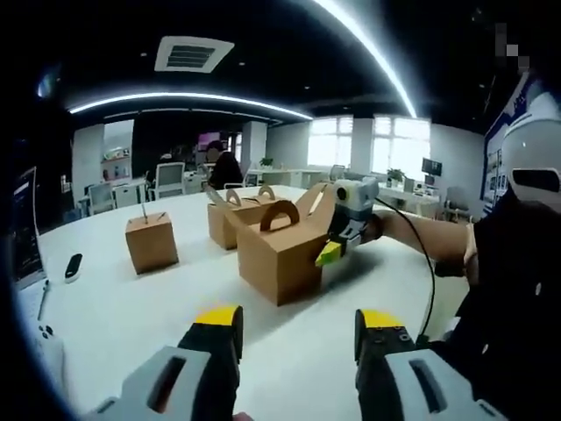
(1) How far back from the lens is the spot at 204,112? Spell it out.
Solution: four hundred twenty-four centimetres
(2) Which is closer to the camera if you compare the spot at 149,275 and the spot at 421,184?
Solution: the spot at 149,275
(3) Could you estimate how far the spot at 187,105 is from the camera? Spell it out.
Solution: three hundred forty-five centimetres
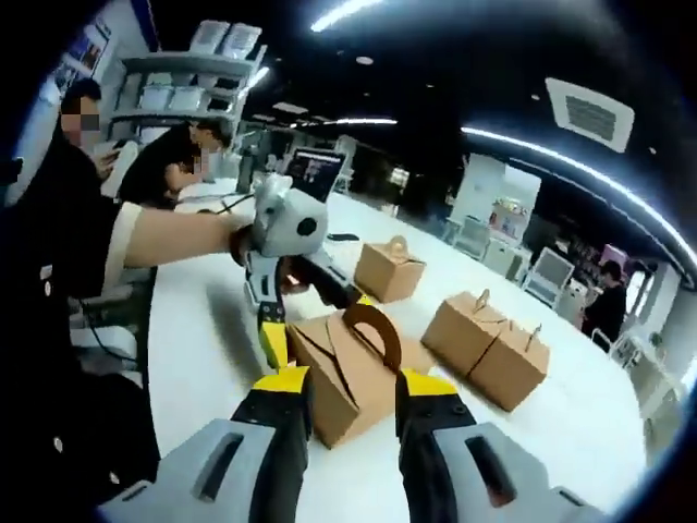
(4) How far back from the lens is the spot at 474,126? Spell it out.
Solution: two hundred ninety-eight centimetres
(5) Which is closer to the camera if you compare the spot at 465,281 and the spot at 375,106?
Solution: the spot at 465,281
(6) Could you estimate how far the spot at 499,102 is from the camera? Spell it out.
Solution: one hundred ninety-one centimetres
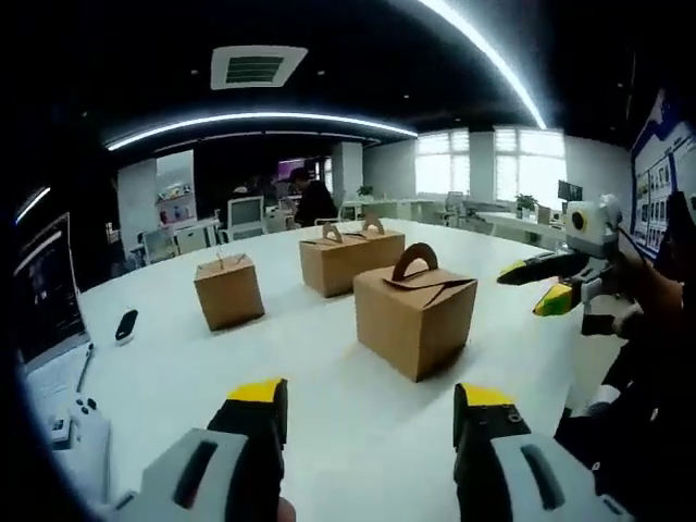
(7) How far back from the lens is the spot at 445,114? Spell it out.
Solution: three hundred fifty-six centimetres
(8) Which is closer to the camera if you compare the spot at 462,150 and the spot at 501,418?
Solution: the spot at 501,418
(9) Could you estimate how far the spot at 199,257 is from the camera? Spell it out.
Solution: seventy centimetres
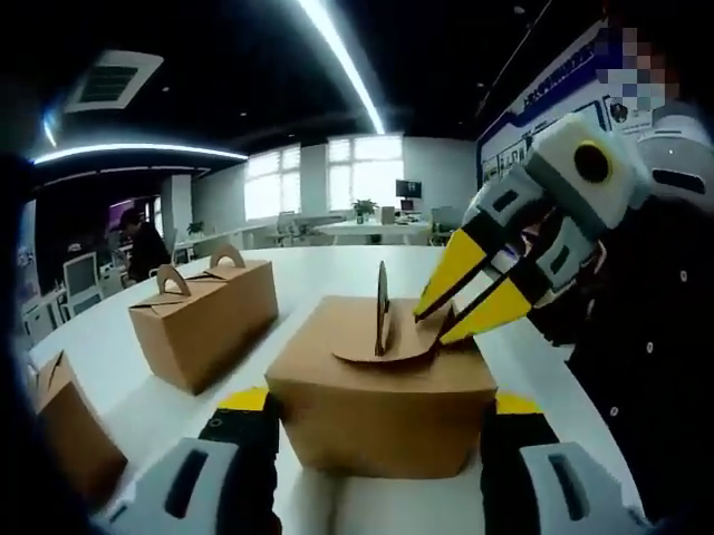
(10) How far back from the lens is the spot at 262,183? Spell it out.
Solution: four hundred fifty-five centimetres
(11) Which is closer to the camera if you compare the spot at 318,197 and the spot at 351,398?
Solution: the spot at 351,398
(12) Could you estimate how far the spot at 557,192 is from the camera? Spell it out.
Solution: eleven centimetres
